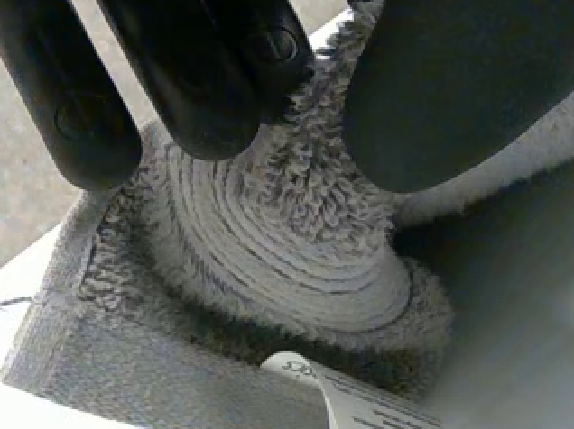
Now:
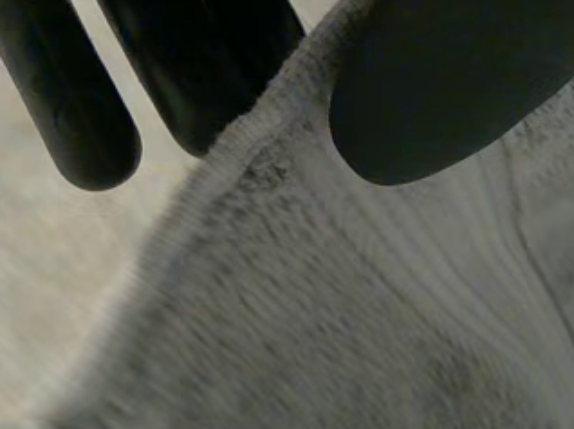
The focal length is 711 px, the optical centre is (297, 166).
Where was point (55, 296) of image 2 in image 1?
out of view
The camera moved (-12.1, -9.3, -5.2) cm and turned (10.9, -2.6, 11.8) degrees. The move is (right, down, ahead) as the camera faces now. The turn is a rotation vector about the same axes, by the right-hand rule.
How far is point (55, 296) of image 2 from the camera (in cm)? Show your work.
Match in image 1: out of view, so can't triangulate
Depth ≈ 67.4 cm
